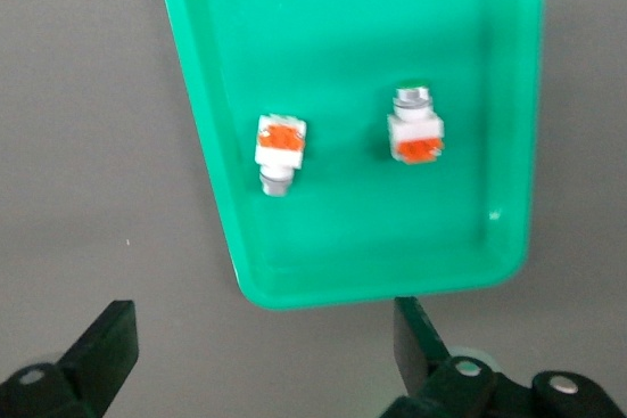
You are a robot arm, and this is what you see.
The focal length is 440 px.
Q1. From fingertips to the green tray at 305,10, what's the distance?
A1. 25.2 cm

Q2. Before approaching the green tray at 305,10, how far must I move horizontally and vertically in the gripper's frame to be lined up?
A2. right by 1.8 cm / up by 16.2 cm

